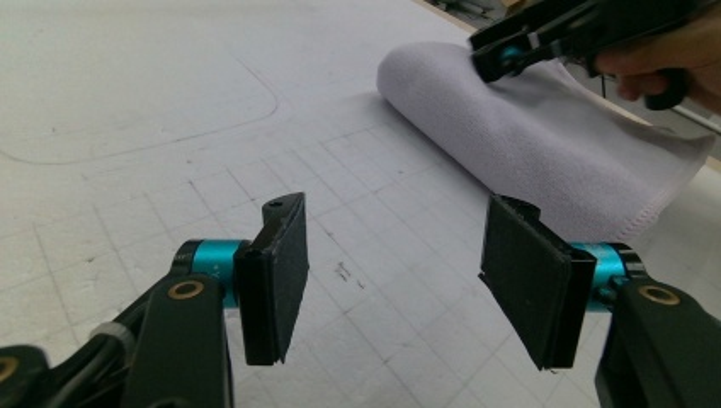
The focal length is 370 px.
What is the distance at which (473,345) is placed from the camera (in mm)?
150

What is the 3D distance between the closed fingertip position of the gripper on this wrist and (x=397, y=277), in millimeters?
58

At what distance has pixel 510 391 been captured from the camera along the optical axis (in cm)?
14.0

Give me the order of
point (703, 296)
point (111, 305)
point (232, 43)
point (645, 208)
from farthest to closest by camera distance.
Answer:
point (232, 43), point (703, 296), point (645, 208), point (111, 305)

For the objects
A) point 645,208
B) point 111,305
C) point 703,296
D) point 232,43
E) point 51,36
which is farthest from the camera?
point 232,43

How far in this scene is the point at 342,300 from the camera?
0.493ft

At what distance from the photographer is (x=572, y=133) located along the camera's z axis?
214 mm

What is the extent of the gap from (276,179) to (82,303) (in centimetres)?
9.6

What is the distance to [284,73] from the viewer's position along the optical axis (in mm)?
274

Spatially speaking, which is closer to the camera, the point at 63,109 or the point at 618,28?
the point at 63,109

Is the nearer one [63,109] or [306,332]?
[306,332]

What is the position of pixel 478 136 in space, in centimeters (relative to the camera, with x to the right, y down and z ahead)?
(6.9, -3.9, 21.5)

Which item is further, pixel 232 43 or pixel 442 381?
pixel 232 43

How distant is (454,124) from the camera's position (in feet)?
0.736

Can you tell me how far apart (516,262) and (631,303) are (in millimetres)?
26

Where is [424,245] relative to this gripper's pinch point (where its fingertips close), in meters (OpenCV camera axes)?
(0.022, 0.013, 0.070)

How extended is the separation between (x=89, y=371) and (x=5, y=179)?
14.6cm

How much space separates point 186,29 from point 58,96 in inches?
4.80

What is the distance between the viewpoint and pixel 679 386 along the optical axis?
4.8 cm

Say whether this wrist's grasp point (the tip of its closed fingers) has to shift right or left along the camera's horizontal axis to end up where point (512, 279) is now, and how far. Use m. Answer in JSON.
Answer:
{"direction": "right", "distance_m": 0.027}

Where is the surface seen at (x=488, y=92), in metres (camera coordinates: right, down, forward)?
(0.080, -0.070, 0.230)

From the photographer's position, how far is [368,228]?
0.183 m

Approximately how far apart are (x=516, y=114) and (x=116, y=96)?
0.230 metres

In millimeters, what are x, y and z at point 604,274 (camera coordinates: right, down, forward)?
(49, 14, 74)

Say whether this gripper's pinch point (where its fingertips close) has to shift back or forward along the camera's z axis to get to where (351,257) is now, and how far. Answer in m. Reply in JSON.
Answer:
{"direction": "forward", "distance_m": 0.054}

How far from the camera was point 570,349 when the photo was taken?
73 mm

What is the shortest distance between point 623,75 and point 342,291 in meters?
0.241
